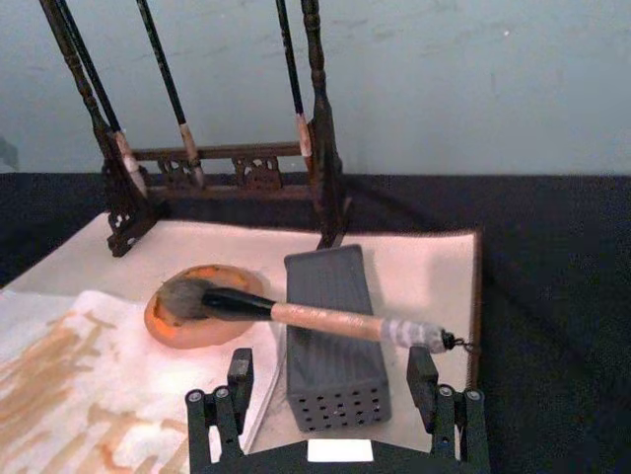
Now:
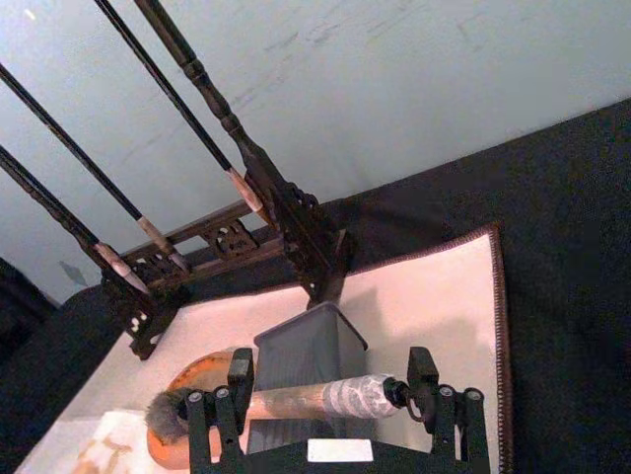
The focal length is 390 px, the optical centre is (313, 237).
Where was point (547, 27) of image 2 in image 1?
[550, 102]
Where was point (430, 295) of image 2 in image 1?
[421, 266]
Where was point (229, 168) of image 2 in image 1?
[301, 112]
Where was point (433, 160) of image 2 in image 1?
[427, 168]
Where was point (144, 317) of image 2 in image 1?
[127, 217]
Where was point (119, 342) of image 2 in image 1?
[77, 235]
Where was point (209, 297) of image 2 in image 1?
[195, 219]
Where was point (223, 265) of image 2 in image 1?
[239, 192]
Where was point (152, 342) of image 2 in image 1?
[128, 242]
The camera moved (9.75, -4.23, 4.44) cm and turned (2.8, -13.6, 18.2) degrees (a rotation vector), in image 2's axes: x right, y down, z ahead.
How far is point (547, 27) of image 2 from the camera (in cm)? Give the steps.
In image 1: (550, 102)
Lens distortion: small
Corrected for the turn = (550, 102) rotated by (-2.8, 13.6, -18.2) degrees = (626, 7)
Parallax in x = 626 − 547 = 79 px
Pixels from centre = 626 − 313 = 313 px
Depth = (focal length × move right − pixels from centre × move ahead) / parallax = (390 × 9.75 − 313 × 4.44) / 79 = (3802.5 − 1389.72) / 79 = 2412.78 / 79 = 30.5 cm
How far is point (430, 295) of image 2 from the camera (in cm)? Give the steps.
In image 1: (421, 266)
Lens distortion: small
Corrected for the turn = (421, 266) rotated by (-2.8, 13.6, -18.2) degrees = (536, 234)
Parallax in x = 536 − 430 = 106 px
Pixels from centre = 536 − 313 = 223 px
Depth = (focal length × move right − pixels from centre × move ahead) / parallax = (390 × 9.75 − 223 × 4.44) / 106 = (3802.5 − 990.12) / 106 = 2812.38 / 106 = 26.5 cm
